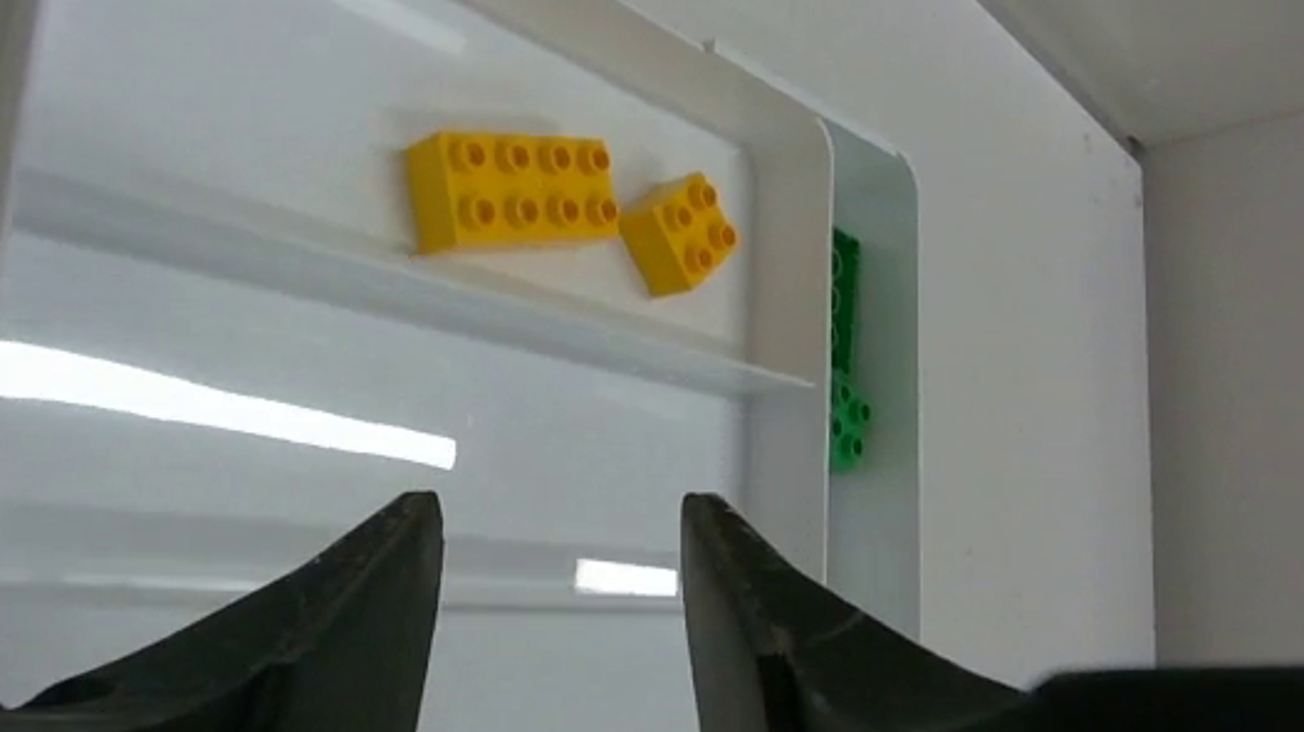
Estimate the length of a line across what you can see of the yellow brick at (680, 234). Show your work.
Actual span ~ 3.7 cm
Edges: (635, 257), (724, 213)
Span in pixels = sqrt((724 - 635)**2 + (257 - 213)**2) = 99 px
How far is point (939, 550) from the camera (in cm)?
47.9
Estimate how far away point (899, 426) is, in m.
0.395
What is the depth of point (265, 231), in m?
0.248
